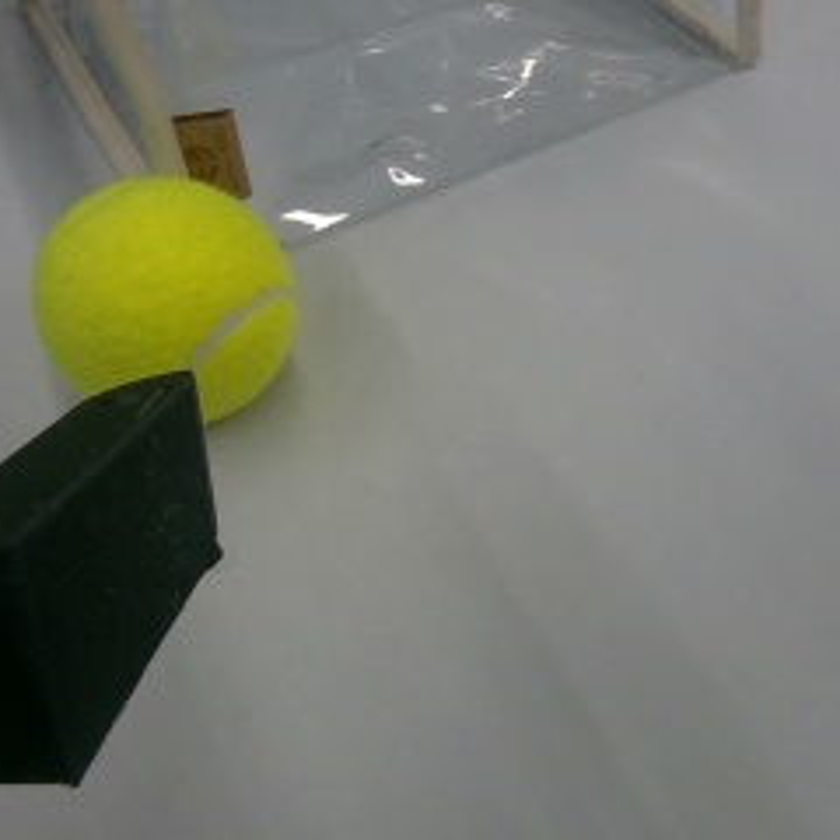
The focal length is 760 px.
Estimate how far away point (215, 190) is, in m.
0.197
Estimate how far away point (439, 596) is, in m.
0.196
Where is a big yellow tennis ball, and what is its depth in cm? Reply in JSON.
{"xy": [162, 285], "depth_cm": 17.7}
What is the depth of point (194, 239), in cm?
18.2
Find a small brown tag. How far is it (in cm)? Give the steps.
Location: (204, 131)
Opposite edges: (186, 163), (241, 150)
Size in pixels = sqrt((241 - 186)^2 + (163 - 150)^2) = 57 px
Actual size: about 1.6 cm
Distance from the camera = focal length * actual size / size in pixels = 760 * 1.6 / 57 = 21.3 cm
